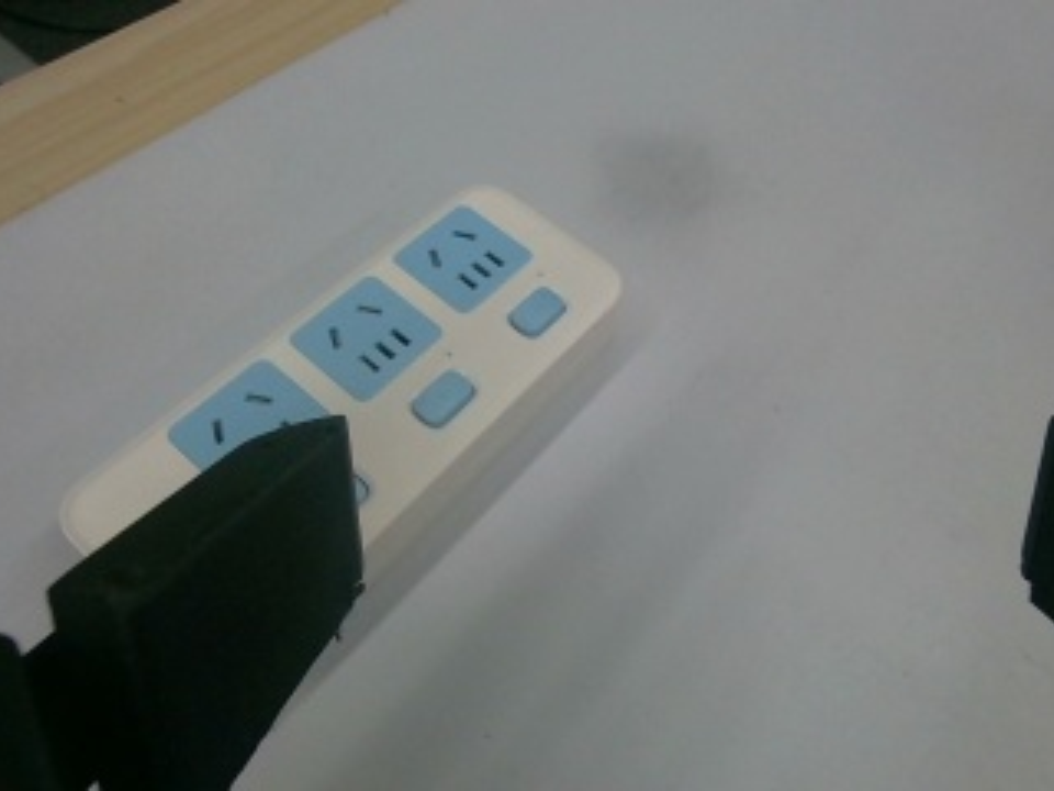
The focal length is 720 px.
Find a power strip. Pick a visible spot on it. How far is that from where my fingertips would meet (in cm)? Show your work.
Where the fingertips would meet: at (687, 443), depth ≈ 11.4 cm
Power strip: at (439, 344), depth ≈ 22.1 cm
Forward = object depth - fingertip depth = 22.1 - 11.4 = 10.7 cm
Right of the fingertips ≈ -6.7 cm
Down from the fingertips ≈ -2.3 cm
Distance = √(forward² + right² + down²) = √(10.7² + (-6.7)² + (-2.3)²) = 12.8 cm
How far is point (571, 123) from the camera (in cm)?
31.3
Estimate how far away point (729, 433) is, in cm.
25.3
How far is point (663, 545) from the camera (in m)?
0.231
